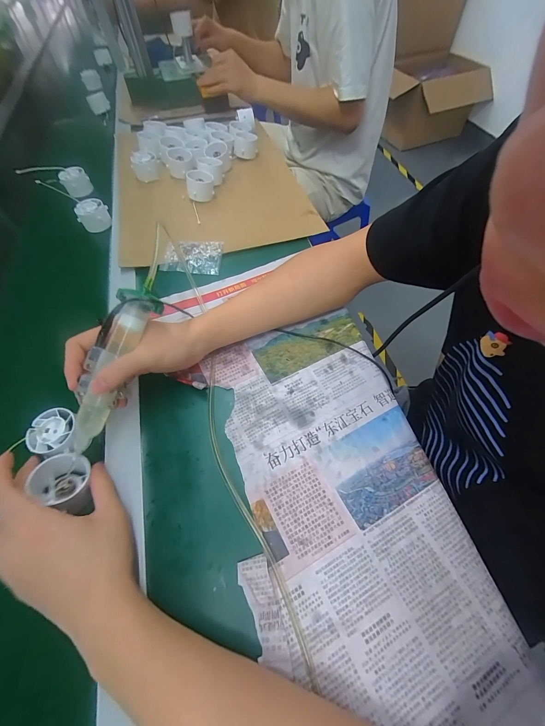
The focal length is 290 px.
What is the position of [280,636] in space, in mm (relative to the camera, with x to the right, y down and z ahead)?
(7, 226, 236)

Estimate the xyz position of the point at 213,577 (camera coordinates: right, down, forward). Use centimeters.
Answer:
(-5.4, 19.6, 26.2)

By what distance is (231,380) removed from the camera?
363 millimetres

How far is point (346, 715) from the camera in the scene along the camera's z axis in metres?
0.199

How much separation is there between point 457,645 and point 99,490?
33.6 centimetres

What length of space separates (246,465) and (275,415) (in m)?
0.065

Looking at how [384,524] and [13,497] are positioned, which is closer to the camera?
[13,497]

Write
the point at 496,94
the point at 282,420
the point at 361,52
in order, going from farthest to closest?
the point at 496,94, the point at 361,52, the point at 282,420

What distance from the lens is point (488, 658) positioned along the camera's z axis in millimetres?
229

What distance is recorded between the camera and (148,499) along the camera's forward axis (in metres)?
0.291

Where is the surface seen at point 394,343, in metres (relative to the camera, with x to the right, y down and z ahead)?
(0.508, -0.079, 1.192)

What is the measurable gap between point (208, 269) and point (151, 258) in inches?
4.48

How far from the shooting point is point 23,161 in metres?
1.197

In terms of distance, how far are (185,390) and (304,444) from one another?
15.6cm

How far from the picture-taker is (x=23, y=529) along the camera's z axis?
227mm

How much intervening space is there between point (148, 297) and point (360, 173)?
3.050 feet

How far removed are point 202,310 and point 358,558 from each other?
0.355m

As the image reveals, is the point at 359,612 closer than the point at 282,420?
Yes

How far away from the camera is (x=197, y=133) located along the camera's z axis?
0.635 m

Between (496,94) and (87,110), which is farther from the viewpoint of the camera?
(496,94)

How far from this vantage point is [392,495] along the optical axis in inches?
11.53

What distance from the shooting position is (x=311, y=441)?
12.67 inches

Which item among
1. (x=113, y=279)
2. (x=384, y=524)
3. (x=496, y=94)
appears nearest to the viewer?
(x=384, y=524)
